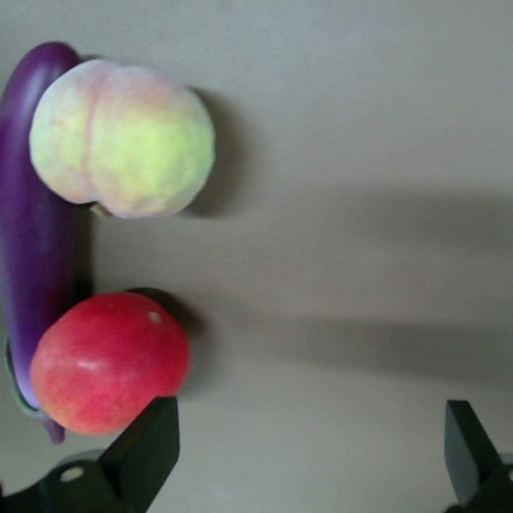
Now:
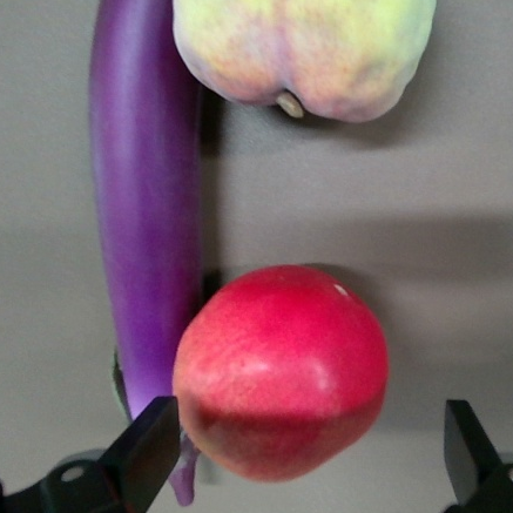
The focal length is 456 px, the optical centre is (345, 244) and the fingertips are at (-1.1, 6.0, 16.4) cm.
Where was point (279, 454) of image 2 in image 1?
[88, 417]
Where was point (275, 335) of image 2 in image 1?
[92, 345]
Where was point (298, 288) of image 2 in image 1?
[117, 315]
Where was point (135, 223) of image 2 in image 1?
[18, 259]
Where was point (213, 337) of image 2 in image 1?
[54, 341]
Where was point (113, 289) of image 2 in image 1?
[4, 297]
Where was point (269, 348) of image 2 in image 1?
[86, 353]
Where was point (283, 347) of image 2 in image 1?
[95, 353]
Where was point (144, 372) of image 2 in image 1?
[23, 353]
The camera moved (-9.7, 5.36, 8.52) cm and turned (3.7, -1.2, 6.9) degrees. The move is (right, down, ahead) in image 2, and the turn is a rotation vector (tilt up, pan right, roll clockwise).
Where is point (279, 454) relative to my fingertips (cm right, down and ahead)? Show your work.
Match in image 1: (88, 417)
Lens distortion: small
With the camera's turn undone = (88, 417) rotated by (-3.7, 1.2, -6.9) degrees = (118, 479)
Disparity in x = 118 - 279 = -161 px
Pixels from centre = 118 - 345 = -227 px
Depth = (focal length × move right - pixels from centre × move ahead) / disparity = (456 × (-9.7) - (-227) × 8.52) / (-161) = (-4423.2 - (-1934.04)) / (-161) = -2489.16 / (-161) = 15.5 cm
Right of the camera = (x - centre x) × depth / focal length = (279 - 345) × 15.5 / 456 = -2.2 cm
Down from the camera = (y - centre y) × depth / focal length = (454 - 244) × 15.5 / 456 = 7.1 cm
From the fingertips = (right, down, depth) - fingertips = (-2.2, 7.1, 15.5) - (-1.1, 6.0, 16.4) = (-1.1, 1.1, -0.9) cm
Between the fingers? maybe
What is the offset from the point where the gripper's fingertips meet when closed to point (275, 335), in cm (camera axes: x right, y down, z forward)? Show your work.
Match in image 1: (92, 345)
Lens distortion: small
With the camera's turn undone = (92, 345) rotated by (-3.7, 1.2, -6.9) degrees = (116, 405)
Disparity in x = 116 - 275 = -159 px
Pixels from centre = 116 - 345 = -229 px
Depth = (focal length × move right - pixels from centre × move ahead) / disparity = (456 × (-9.7) - (-229) × 8.52) / (-159) = (-4423.2 - (-1951.08)) / (-159) = -2472.12 / (-159) = 15.5 cm
Right of the camera = (x - centre x) × depth / focal length = (275 - 345) × 15.5 / 456 = -2.4 cm
Down from the camera = (y - centre y) × depth / focal length = (335 - 244) × 15.5 / 456 = 3.1 cm
From the fingertips = (right, down, depth) - fingertips = (-2.4, 3.1, 15.5) - (-1.1, 6.0, 16.4) = (-1.3, -2.9, -0.9) cm
Between the fingers? no
